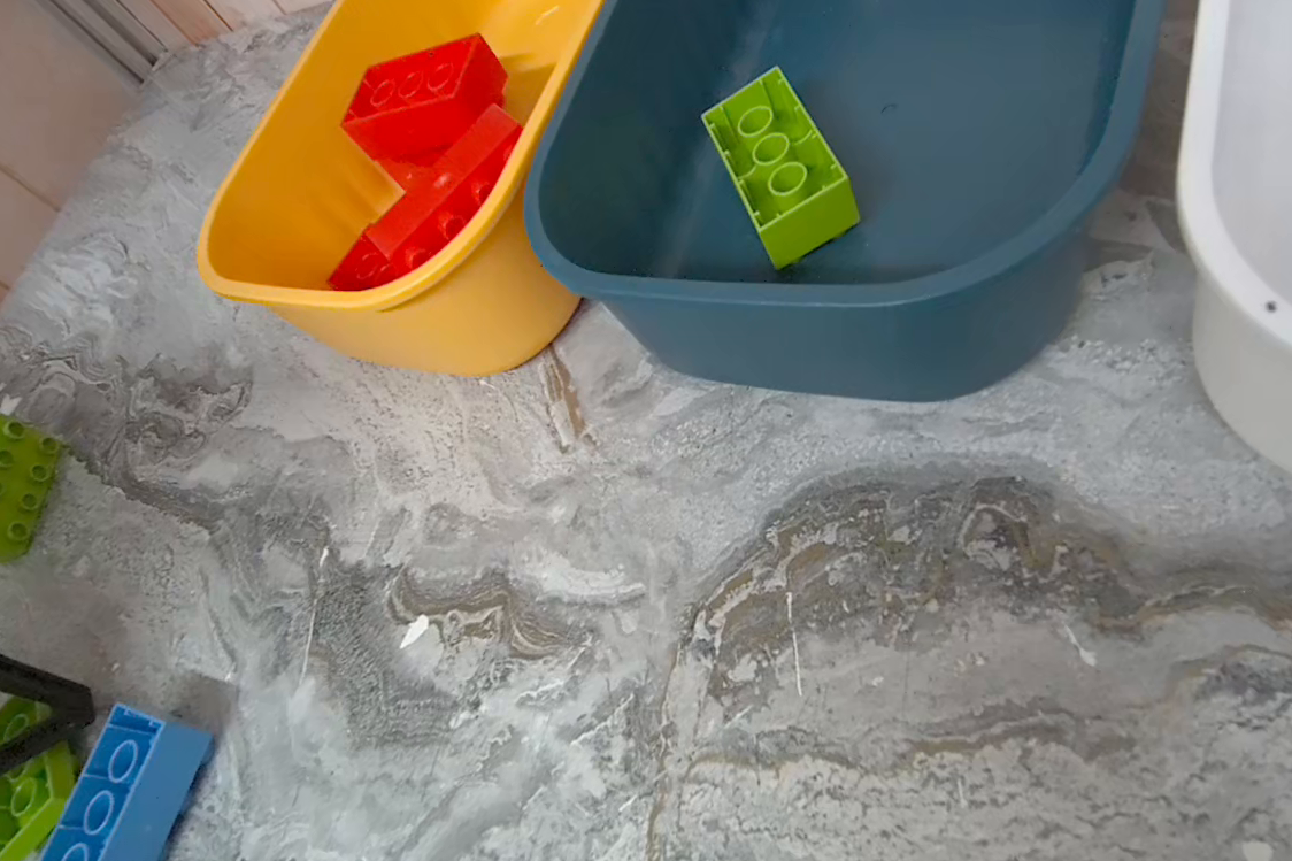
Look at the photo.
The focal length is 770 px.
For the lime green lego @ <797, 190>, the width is 32 mm.
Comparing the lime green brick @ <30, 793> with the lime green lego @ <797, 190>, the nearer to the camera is the lime green lego.
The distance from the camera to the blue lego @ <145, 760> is 268 mm.
